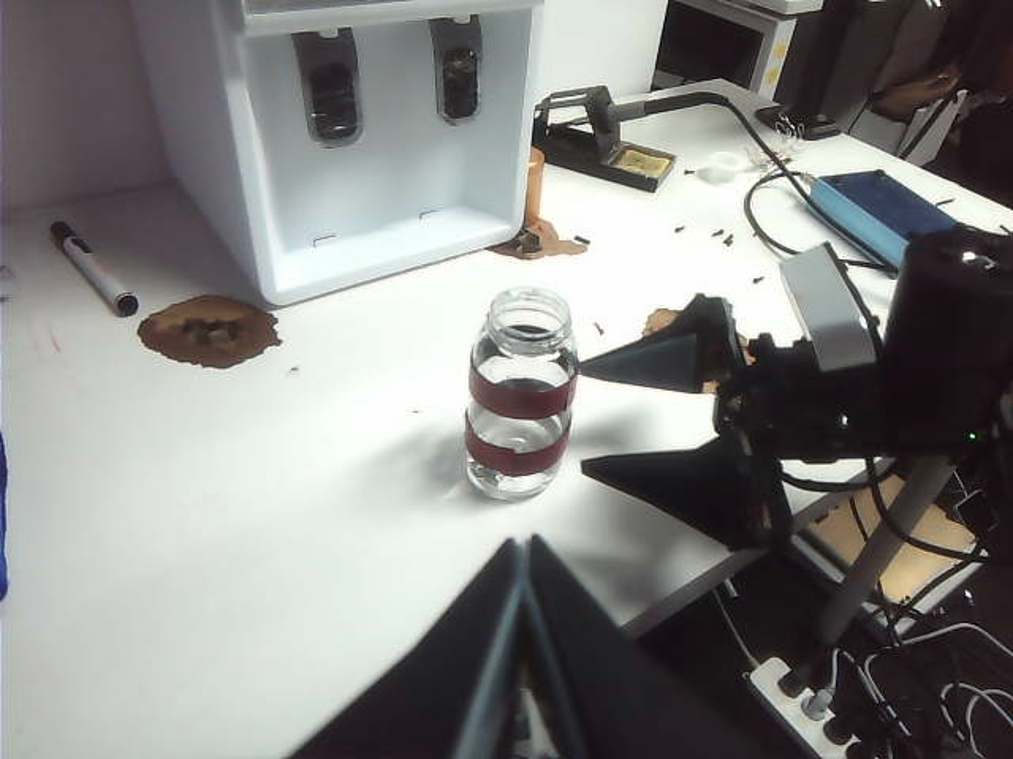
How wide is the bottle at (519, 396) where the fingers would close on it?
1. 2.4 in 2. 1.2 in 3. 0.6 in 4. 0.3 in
1
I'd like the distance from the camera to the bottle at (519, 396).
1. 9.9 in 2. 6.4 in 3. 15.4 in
3
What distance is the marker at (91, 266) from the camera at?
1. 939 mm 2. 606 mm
2
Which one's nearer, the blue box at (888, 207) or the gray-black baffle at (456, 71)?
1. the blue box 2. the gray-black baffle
2
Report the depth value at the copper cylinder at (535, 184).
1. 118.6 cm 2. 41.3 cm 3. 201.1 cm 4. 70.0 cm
4
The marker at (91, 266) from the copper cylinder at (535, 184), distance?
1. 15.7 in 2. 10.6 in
1
